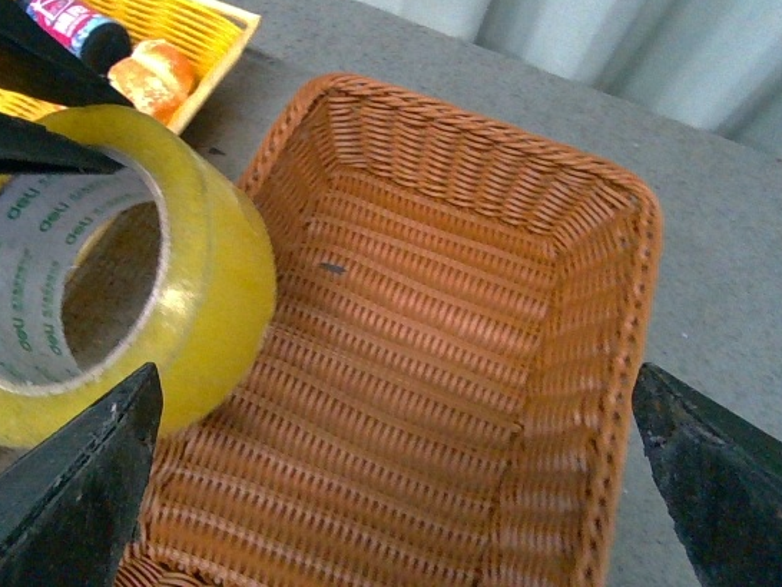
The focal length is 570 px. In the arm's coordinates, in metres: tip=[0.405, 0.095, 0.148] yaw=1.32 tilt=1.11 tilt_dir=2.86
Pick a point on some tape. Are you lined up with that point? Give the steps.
Tape: at (60, 282)
Spot straight below the gripper: (324, 541)
Offset right in the picture ~ -0.114 m
Offset up in the picture ~ 0.078 m
Picture right, in the arm's axes = (cos(yaw), sin(yaw)) = (cos(1.32), sin(1.32)) = (0.248, 0.969)
Picture up, in the arm's axes = (-sin(yaw), cos(yaw)) = (-0.969, 0.248)
Move = offset right * picture right + offset up * picture up = -0.114 * (0.248, 0.969) + 0.078 * (-0.969, 0.248) = (-0.104, -0.091) m
Target = tip + move = (0.405, 0.095) + (-0.104, -0.091) = (0.301, 0.004) m
Length of the move = sqrt((-0.104)**2 + (-0.091)**2) = 0.138 m
Lined up (within 0.02 m)? 0.138 >= 0.02, so no
